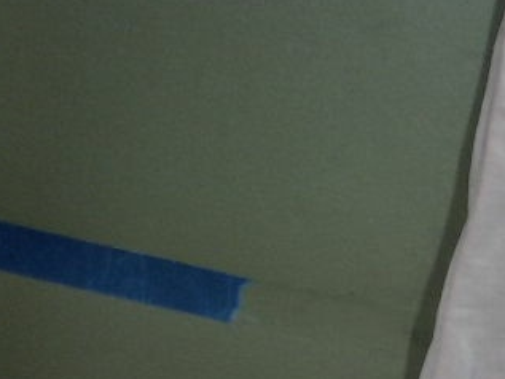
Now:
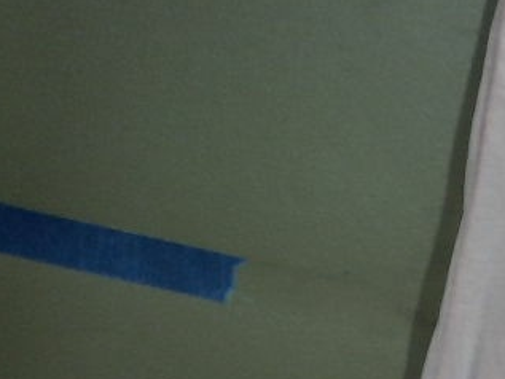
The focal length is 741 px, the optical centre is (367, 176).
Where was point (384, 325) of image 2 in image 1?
[389, 345]
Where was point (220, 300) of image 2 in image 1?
[225, 319]
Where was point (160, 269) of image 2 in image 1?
[166, 289]
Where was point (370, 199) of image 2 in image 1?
[375, 220]
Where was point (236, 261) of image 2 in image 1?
[242, 282]
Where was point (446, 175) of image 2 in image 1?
[451, 197]
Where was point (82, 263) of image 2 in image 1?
[89, 282]
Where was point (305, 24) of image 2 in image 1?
[311, 46]
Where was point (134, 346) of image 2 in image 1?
[141, 364]
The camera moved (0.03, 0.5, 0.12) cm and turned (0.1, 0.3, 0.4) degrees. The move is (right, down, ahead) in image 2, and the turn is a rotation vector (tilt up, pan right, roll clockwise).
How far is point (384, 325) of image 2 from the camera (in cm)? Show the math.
In image 1: (389, 345)
Lens distortion: small
Corrected for the turn = (389, 345) rotated by (-0.1, -0.3, -0.4) degrees = (386, 346)
Parallax in y = 346 - 325 = 21 px
Pixels from centre = 346 - 176 = 170 px
Depth = (focal length · move down - pixels from centre · move ahead) / parallax = (741 · 0.5 - 170 · 0.12) / 21 = (370.5 - 20.4) / 21 = 350.1 / 21 = 16.7 cm
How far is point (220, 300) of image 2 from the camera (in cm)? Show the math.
In image 1: (225, 319)
Lens distortion: small
Corrected for the turn = (225, 319) rotated by (-0.1, -0.3, -0.4) degrees = (222, 321)
Parallax in y = 321 - 300 = 21 px
Pixels from centre = 321 - 176 = 145 px
Depth = (focal length · move down - pixels from centre · move ahead) / parallax = (741 · 0.5 - 145 · 0.12) / 21 = (370.5 - 17.4) / 21 = 353.1 / 21 = 16.8 cm
